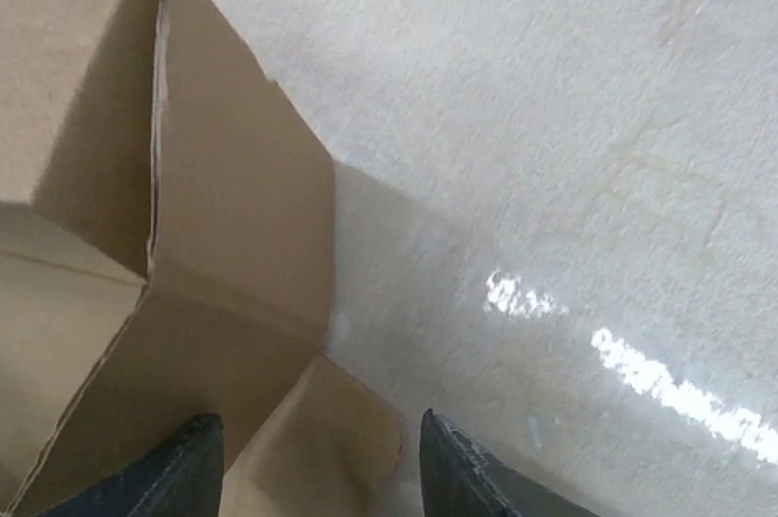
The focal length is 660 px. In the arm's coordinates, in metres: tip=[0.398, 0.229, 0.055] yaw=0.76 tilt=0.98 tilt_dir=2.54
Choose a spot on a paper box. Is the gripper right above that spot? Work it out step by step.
Paper box: at (57, 247)
Where the gripper would land: (359, 420)
Gap right in the image ≈ -0.103 m
Gap up in the image ≈ 0.057 m
Image right, in the arm's axes = (cos(yaw), sin(yaw)) = (cos(0.76), sin(0.76)) = (0.725, 0.689)
Image up, in the arm's axes = (-sin(yaw), cos(yaw)) = (-0.689, 0.725)
Move = gap right × image right + gap up × image up = -0.103 × (0.725, 0.689) + 0.057 × (-0.689, 0.725) = (-0.114, -0.030) m
New position = tip + move = (0.398, 0.229) + (-0.114, -0.030) = (0.284, 0.199) m
Length of the move = √((-0.114)² + (-0.030)²) = 0.118 m
Lined up (within 0.02 m)? 0.118 ≥ 0.02, so no
